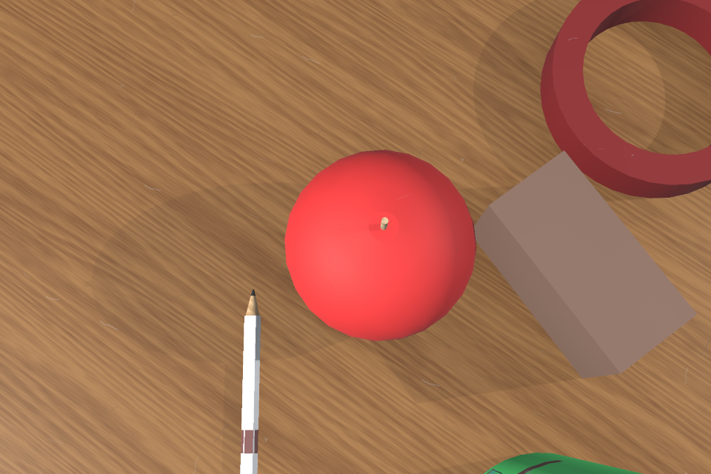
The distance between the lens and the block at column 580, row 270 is 32.6cm.
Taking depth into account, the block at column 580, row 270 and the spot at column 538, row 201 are 3.2cm apart.
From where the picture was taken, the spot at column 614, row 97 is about 39.8cm away.
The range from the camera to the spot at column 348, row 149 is 39.2cm.
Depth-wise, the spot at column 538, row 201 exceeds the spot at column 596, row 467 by 6.1cm.
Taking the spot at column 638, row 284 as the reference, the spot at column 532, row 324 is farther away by 5.0cm.
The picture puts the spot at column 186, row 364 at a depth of 37.1cm.
